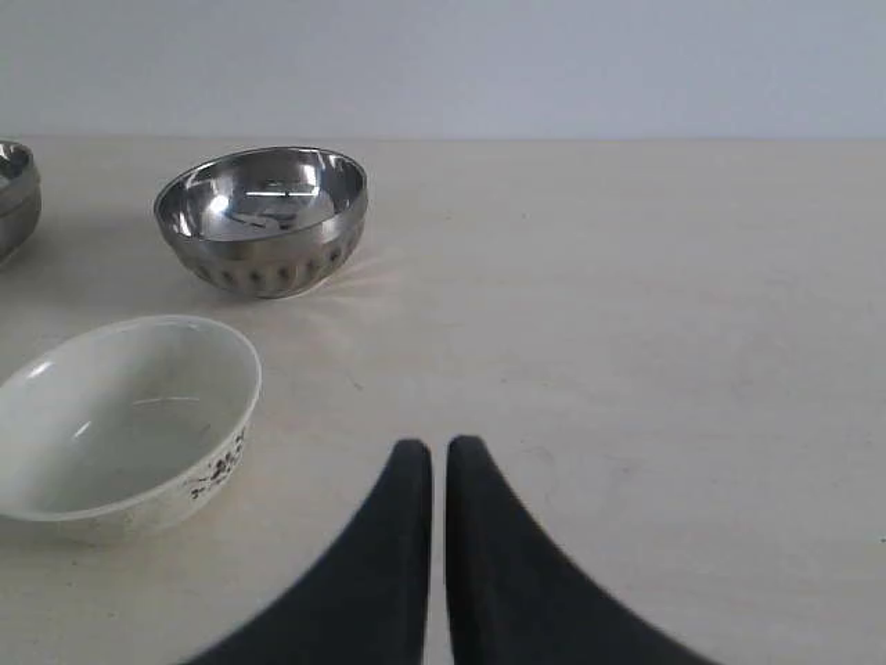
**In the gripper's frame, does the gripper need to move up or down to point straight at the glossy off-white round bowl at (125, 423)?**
down

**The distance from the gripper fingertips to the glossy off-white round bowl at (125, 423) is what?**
29.7 cm

